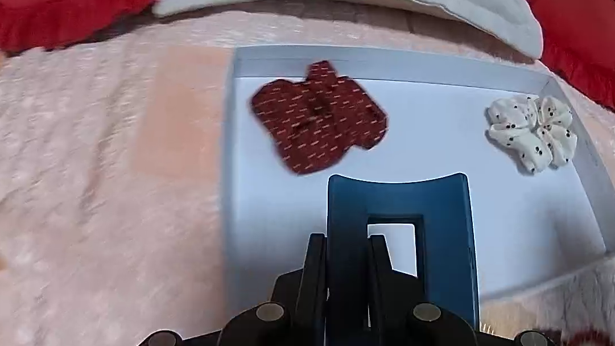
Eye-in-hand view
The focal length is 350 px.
Tracing a straight line with your finger from the white dotted scrunchie at column 534, row 130 toward the dark red scrunchie at column 318, row 116, do you move left or right?
left
Counting the dark red scrunchie at column 318, row 116 and the white dotted scrunchie at column 534, row 130, how many lie further left in the image than the white dotted scrunchie at column 534, row 130: one or none?
one
